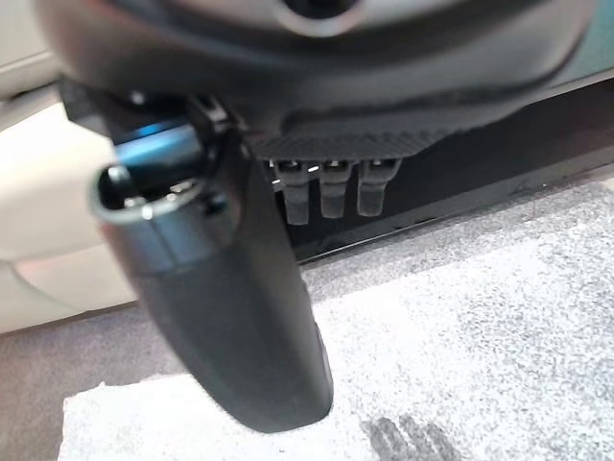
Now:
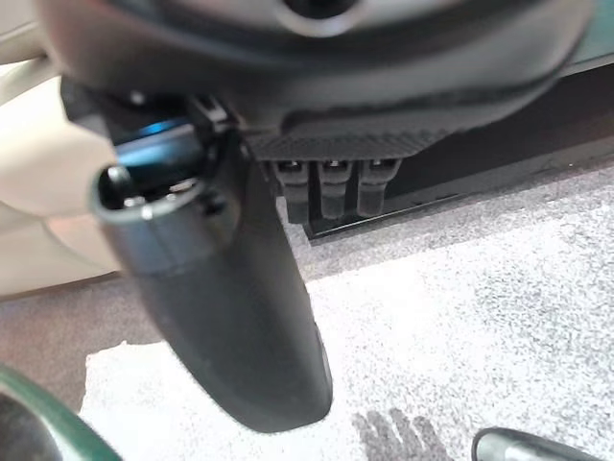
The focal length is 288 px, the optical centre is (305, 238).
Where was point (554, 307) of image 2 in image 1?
[537, 331]
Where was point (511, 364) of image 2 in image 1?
[498, 393]
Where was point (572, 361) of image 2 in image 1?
[558, 388]
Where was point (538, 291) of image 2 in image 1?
[520, 315]
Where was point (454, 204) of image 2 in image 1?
[433, 226]
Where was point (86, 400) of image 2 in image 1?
[63, 447]
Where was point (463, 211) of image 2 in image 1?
[443, 234]
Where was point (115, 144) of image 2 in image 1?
on the gripper
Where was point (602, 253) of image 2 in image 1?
[581, 273]
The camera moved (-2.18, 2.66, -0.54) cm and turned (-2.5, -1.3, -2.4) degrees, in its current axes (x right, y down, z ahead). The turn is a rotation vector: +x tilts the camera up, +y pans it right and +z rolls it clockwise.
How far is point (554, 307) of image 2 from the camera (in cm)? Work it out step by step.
Same point in image 1: (537, 331)
Lens distortion: small
Without the rotation = (537, 331) rotated by (2.5, 1.3, 2.4) degrees = (541, 329)
Disparity in y = 329 − 307 = 22 px
Pixels from centre = 329 − 238 = 91 px
Depth = (focal length × move down − pixels from centre × move ahead) / disparity = (288 × 2.66 − 91 × (-0.54)) / 22 = (766.08 − (-49.14)) / 22 = 815.22 / 22 = 37.1 cm
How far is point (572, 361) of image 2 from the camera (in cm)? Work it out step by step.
Same point in image 1: (558, 388)
Lens distortion: small
Without the rotation = (558, 388) rotated by (2.5, 1.3, 2.4) degrees = (558, 386)
Disparity in y = 386 − 361 = 25 px
Pixels from centre = 386 − 238 = 148 px
Depth = (focal length × move down − pixels from centre × move ahead) / disparity = (288 × 2.66 − 148 × (-0.54)) / 25 = (766.08 − (-79.92)) / 25 = 846 / 25 = 33.8 cm
